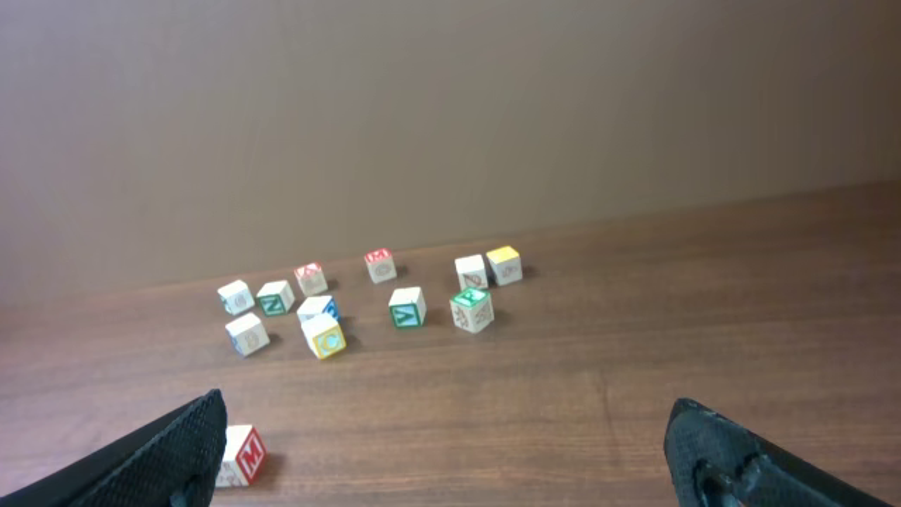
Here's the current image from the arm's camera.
How far from the tips of my gripper is the green-faced cube located at <408, 303>? Give it in cm. Tell me briefly. Roughly 36.6 centimetres.
How far from the tips of my gripper is the baseball cube located at <245, 449>? Give it in cm. Tell me briefly. Roughly 29.1 centimetres.
